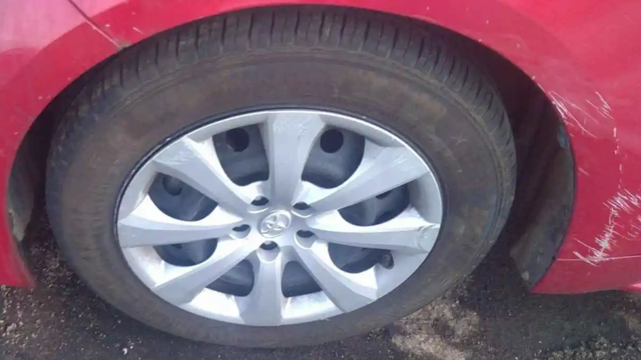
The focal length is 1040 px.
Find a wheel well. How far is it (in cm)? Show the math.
Location: (522, 116)
Edges: (20, 148), (571, 160)
Apparent size = √((571 − 20)² + (160 − 148)²) = 551 px
Real size ≈ 77.8 cm
Depth = focal length × real size ÷ apparent size = 1040 × 77.8 ÷ 551 = 146.8 cm
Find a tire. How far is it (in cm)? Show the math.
Location: (282, 76)
Edges: (51, 165), (508, 125)
Apparent size = √((508 − 51)² + (165 − 125)²) = 459 px
Real size ≈ 57.6 cm
Depth = focal length × real size ÷ apparent size = 1040 × 57.6 ÷ 459 = 130.5 cm
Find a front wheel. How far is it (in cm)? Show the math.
Location: (283, 175)
Edges: (48, 199), (513, 151)
Apparent size = √((513 − 48)² + (199 − 151)²) = 467 px
Real size ≈ 62.6 cm
Depth = focal length × real size ÷ apparent size = 1040 × 62.6 ÷ 467 = 139.4 cm
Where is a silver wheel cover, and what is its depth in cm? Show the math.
Location: (279, 216)
Edges: (119, 231), (440, 203)
Apparent size = √((440 − 119)² + (231 − 203)²) = 322 px
Real size ≈ 45.1 cm
Depth = focal length × real size ÷ apparent size = 1040 × 45.1 ÷ 322 = 145.7 cm
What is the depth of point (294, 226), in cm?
146.2
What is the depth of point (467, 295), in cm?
175.2
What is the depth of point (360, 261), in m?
1.562
